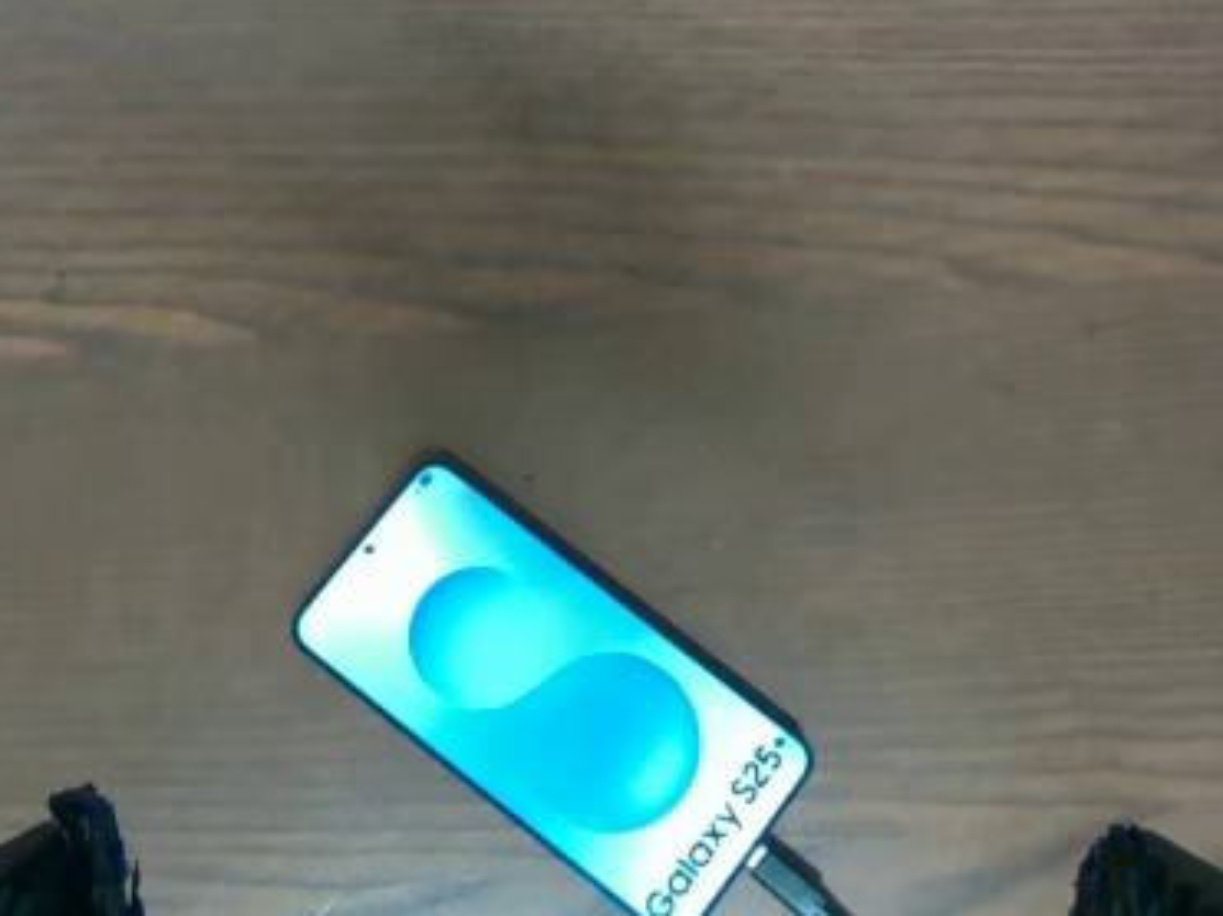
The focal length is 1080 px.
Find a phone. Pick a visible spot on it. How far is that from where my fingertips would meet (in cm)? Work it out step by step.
Where the fingertips would meet: at (590, 890), depth ~ 9.5 cm
Phone: at (532, 673), depth ~ 33.4 cm
Forward = object depth - fingertip depth = 33.4 - 9.5 = 23.9 cm
Right of the fingertips ~ -2.1 cm
Down from the fingertips ~ 1.7 cm
Distance = sqrt(forward**2 + right**2 + down**2) = sqrt(23.9**2 + (-2.1)**2 + 1.7**2) = 24.1 cm
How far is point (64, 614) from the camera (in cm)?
34.0
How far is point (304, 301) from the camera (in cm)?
36.2
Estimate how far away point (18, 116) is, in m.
0.37
